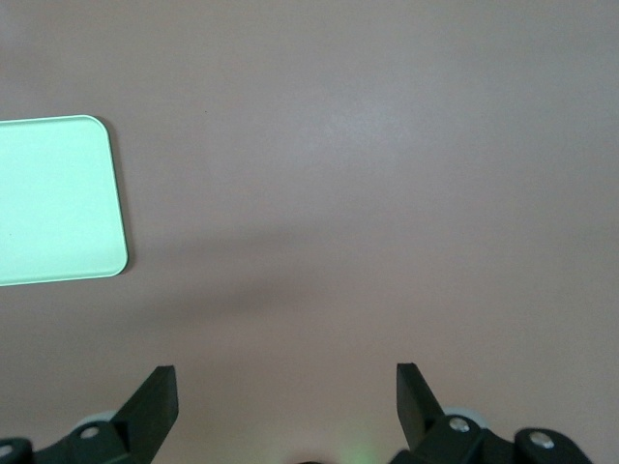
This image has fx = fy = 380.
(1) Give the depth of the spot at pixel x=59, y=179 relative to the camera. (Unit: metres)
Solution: 0.610 m
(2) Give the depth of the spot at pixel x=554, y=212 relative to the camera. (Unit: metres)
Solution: 0.638 m
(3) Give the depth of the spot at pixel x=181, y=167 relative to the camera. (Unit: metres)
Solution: 0.613 m
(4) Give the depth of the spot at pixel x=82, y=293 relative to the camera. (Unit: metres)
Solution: 0.646 m
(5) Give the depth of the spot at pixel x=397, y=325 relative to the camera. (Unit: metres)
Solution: 0.669 m
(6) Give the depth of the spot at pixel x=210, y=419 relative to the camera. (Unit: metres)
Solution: 0.694 m
